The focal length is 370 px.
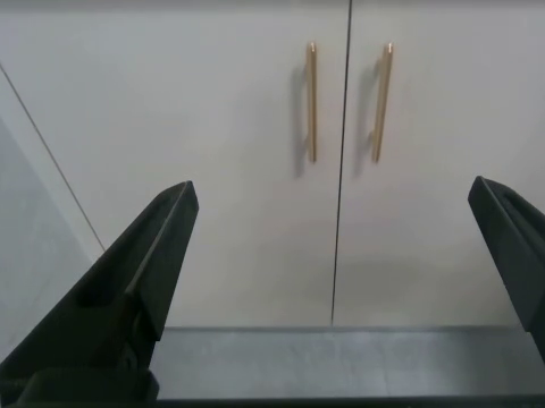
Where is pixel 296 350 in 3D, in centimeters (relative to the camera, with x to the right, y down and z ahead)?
(5.7, 34.1, 83.3)

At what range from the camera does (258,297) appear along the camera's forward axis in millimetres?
714

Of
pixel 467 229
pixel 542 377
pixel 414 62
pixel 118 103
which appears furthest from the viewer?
pixel 542 377

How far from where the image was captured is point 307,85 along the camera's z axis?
0.419 m

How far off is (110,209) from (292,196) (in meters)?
0.279

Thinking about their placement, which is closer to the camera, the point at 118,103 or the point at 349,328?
the point at 118,103

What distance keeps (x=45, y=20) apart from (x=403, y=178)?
46.0 cm

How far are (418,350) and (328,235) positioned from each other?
1.454ft

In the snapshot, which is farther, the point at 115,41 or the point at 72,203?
the point at 72,203

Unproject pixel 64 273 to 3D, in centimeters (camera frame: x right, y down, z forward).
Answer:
(-33.3, 11.2, 60.7)

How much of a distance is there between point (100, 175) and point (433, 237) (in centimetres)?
51.6

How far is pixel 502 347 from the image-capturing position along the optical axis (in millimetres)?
795

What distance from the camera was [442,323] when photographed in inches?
29.33

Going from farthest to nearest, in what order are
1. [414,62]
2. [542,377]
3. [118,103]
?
[542,377], [118,103], [414,62]

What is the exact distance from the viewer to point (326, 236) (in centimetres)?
58.8

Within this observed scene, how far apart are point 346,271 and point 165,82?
426 millimetres

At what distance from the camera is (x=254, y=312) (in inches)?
29.44

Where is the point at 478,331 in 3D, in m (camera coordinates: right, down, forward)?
(0.498, 0.310, 0.826)

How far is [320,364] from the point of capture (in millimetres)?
808

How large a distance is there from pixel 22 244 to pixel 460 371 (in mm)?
865

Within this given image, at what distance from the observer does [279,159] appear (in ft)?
1.618

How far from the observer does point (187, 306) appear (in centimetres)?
74.3

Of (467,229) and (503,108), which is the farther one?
(467,229)
